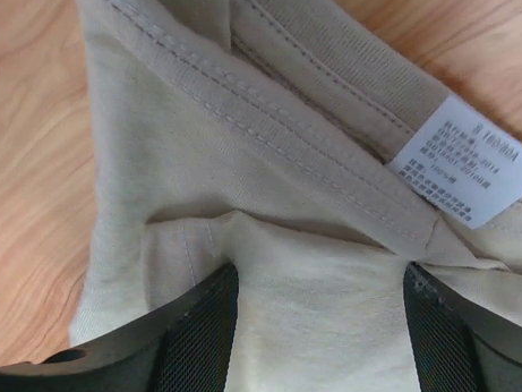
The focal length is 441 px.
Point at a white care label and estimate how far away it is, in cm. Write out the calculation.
Pixel: (471, 165)
Edge pixels: (437, 207), (502, 130)
Size in pixels = √((502 − 437)² + (207 − 130)²) = 101 px
Actual size ≈ 2.7 cm
Depth = focal length × actual size ÷ size in pixels = 441 × 2.7 ÷ 101 = 11.8 cm
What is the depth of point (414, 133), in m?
0.115
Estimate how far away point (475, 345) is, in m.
0.084
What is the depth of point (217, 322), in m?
0.122
